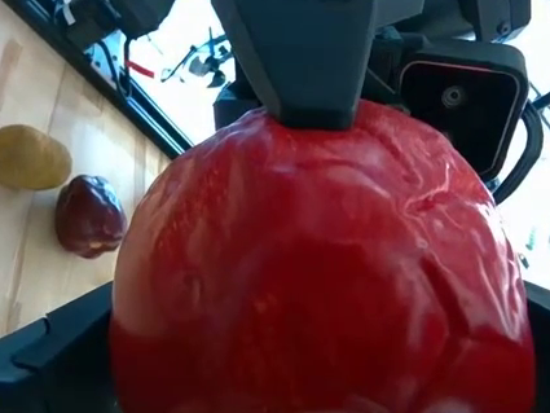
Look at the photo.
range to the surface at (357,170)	65 millimeters
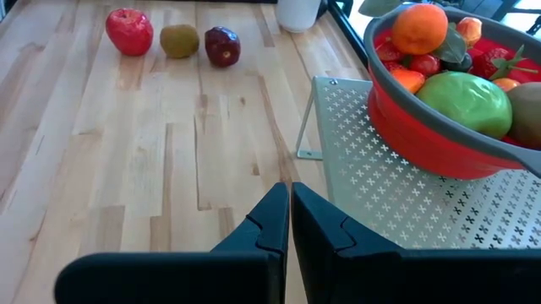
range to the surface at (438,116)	178 millimeters
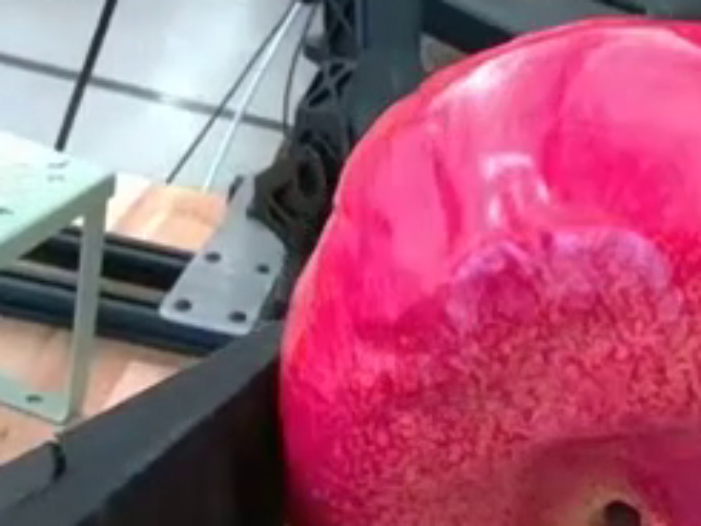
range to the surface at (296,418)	91 millimeters
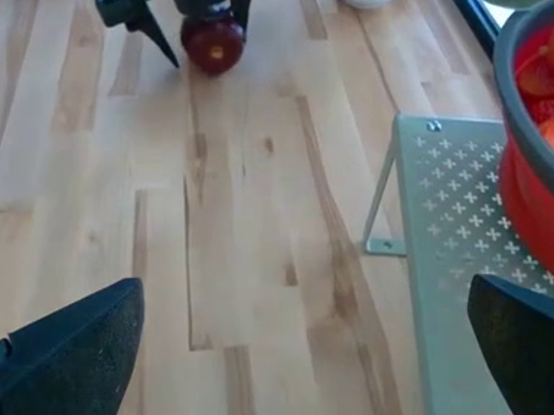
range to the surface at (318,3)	608 millimeters
